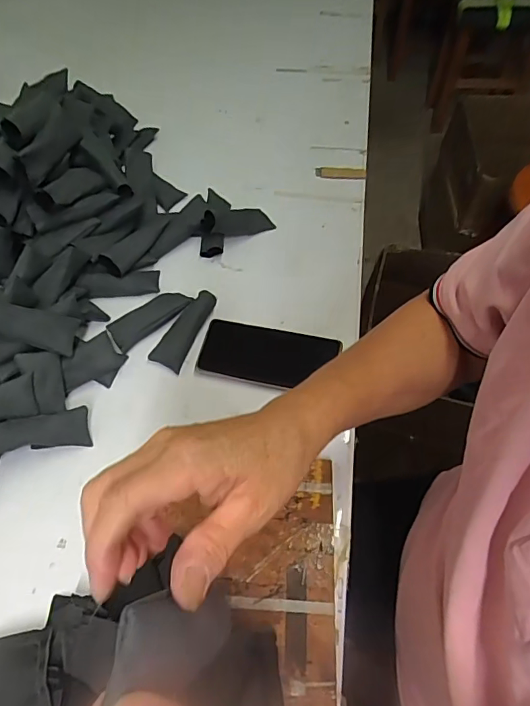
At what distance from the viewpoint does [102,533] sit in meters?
0.198

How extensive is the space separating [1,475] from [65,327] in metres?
0.167

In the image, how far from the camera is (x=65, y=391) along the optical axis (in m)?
0.522

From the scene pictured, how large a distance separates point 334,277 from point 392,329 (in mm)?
293

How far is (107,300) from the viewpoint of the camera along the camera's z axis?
1.982ft

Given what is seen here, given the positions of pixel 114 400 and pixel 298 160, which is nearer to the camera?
pixel 114 400

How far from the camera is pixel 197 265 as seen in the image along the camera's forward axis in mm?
622

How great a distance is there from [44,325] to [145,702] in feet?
1.332

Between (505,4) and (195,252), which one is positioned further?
(505,4)

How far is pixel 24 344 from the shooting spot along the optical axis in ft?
1.592

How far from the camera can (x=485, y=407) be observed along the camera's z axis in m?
0.312

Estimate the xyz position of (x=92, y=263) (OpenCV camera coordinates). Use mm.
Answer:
(-213, -111, 577)

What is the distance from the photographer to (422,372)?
341 millimetres

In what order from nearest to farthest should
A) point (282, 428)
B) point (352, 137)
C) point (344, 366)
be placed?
point (282, 428), point (344, 366), point (352, 137)

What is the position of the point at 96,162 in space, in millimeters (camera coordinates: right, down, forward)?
(-217, -245, 599)

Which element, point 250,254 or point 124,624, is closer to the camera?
point 124,624

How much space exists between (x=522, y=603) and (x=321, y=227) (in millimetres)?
521

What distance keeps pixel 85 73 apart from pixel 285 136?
85.1cm

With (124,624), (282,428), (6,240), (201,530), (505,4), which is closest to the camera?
(124,624)

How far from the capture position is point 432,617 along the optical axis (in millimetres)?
357

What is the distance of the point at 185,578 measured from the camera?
19.2 centimetres

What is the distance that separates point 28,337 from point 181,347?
0.161 meters

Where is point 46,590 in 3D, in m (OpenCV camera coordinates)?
(-0.202, 0.219, 0.431)
